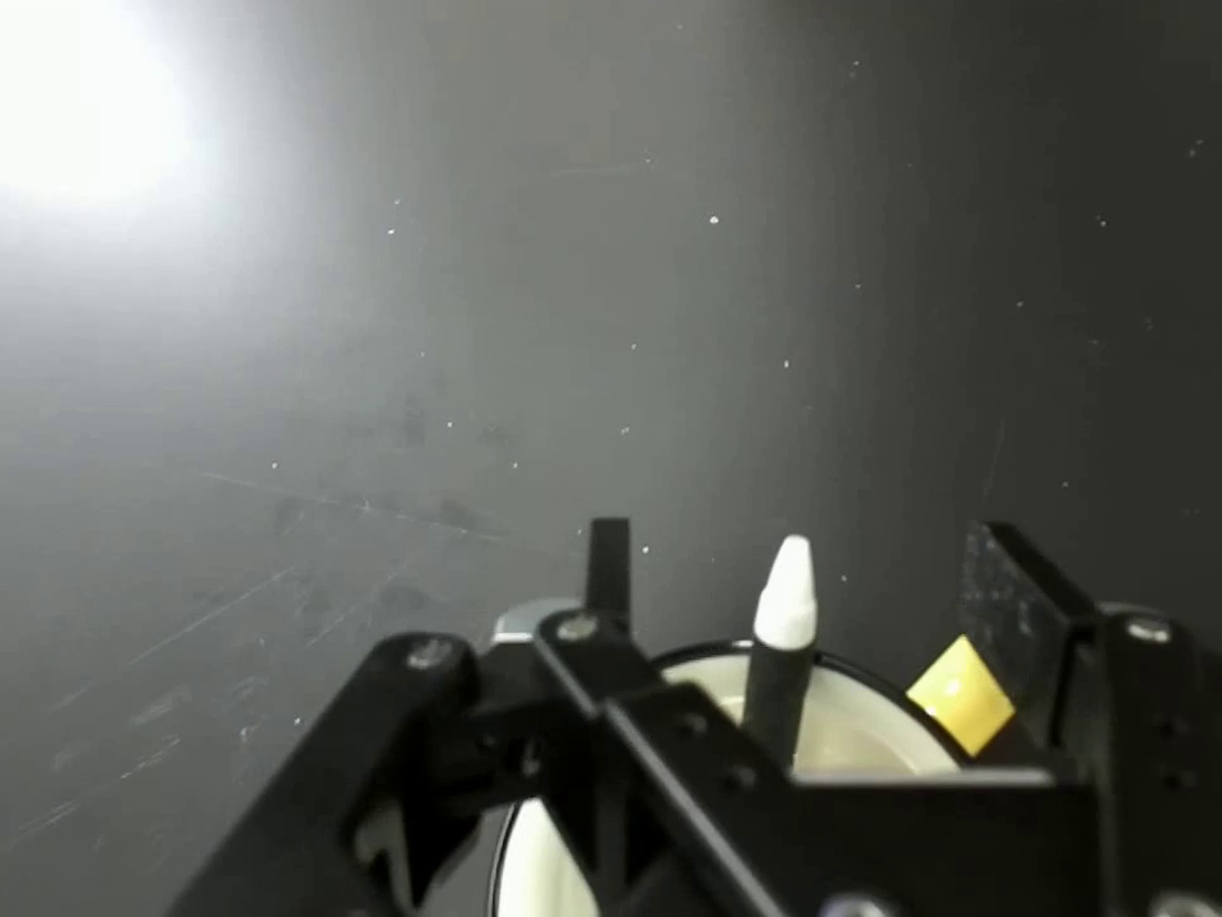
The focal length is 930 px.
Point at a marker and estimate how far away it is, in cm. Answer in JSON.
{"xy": [786, 613], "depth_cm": 15.8}
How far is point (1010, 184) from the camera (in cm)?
29.1
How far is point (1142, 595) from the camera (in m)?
0.24
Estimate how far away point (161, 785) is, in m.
0.29
